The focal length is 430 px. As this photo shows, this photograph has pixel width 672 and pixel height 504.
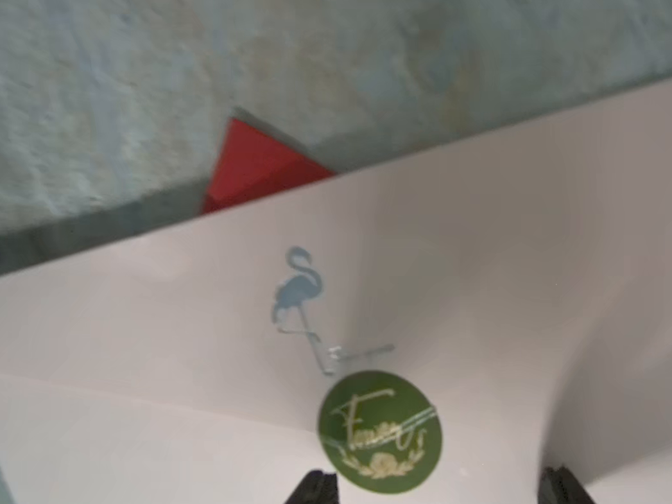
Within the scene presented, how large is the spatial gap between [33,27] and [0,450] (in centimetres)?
11.9

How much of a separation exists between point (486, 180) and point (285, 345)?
0.065 m

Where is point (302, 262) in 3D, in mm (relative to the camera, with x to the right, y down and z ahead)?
(-7, 2, 110)

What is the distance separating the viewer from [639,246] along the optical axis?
8.0 centimetres

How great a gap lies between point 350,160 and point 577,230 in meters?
0.052

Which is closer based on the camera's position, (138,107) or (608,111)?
(608,111)

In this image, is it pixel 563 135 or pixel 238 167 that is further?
pixel 238 167

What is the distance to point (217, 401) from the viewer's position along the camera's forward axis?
0.415 ft

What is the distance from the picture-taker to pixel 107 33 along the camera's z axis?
11.3 cm

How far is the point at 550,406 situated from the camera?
0.098 meters

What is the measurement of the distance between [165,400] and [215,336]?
0.025 m

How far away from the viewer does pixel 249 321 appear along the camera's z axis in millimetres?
118

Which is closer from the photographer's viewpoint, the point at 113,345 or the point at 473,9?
the point at 473,9

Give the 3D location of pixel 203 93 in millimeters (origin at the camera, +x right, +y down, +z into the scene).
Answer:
(-29, -34, 108)

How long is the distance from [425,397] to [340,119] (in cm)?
6.7

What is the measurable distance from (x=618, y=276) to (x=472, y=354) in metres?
0.038

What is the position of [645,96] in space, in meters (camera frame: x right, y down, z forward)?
(0.060, -0.028, 0.073)

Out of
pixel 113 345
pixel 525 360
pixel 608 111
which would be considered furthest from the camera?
pixel 113 345

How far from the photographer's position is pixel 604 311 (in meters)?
0.087

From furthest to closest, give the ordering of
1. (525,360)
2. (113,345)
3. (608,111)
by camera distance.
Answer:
1. (113,345)
2. (525,360)
3. (608,111)

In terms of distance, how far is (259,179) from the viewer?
10.8 cm

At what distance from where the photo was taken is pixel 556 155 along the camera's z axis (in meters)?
0.082

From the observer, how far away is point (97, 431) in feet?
0.468
